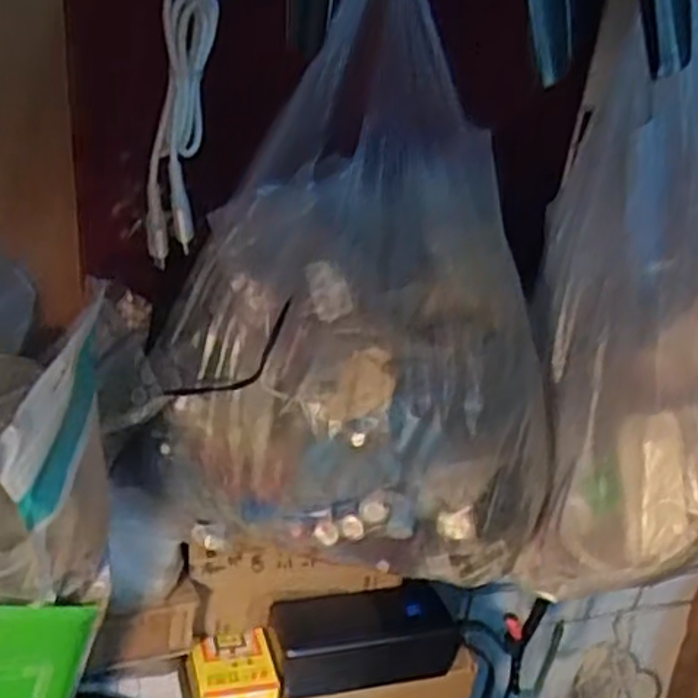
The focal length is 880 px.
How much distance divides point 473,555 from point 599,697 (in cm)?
53.2

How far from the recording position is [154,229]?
507 millimetres

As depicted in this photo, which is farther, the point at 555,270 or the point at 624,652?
the point at 624,652

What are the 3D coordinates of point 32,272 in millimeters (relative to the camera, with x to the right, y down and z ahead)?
(-204, -49, 573)

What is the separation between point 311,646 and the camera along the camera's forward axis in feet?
1.95

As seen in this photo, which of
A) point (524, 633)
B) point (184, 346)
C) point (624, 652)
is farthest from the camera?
point (624, 652)

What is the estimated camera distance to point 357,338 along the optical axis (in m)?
0.47

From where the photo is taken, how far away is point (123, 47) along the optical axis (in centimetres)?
55.3

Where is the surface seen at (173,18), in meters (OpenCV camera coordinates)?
(-0.090, -0.168, 0.465)

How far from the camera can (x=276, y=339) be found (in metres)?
0.47

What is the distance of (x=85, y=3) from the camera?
509 mm

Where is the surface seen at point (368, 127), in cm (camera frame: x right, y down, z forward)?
(1.0, -11.5, 47.3)

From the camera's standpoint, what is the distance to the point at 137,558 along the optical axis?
0.56m

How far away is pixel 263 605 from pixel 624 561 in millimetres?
255

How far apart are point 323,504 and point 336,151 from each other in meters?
0.22

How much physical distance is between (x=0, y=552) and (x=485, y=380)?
0.870ft

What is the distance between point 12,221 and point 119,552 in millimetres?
222

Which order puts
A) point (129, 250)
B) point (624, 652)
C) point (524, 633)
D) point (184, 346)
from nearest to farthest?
point (184, 346), point (129, 250), point (524, 633), point (624, 652)

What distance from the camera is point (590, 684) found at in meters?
0.91

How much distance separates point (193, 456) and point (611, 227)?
0.29 metres

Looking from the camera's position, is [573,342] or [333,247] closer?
[333,247]

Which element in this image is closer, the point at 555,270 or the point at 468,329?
the point at 468,329

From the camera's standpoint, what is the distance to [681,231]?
544 millimetres
